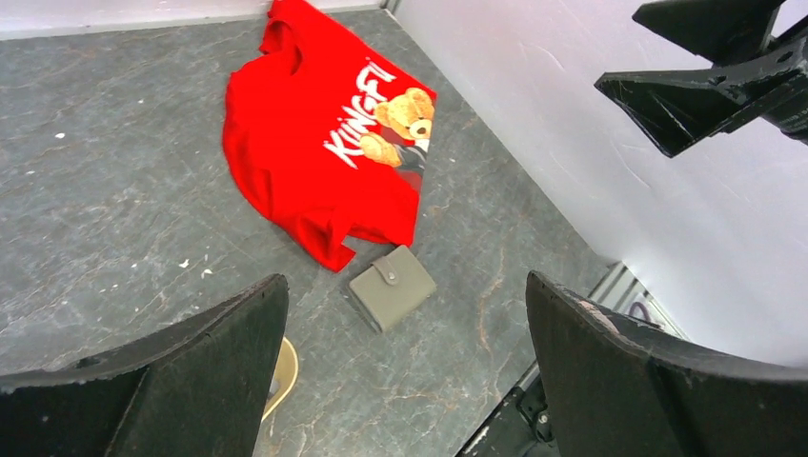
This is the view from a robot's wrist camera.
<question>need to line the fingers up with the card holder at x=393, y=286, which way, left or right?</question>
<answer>Left, I think.</answer>
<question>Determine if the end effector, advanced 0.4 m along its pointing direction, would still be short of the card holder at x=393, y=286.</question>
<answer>no</answer>
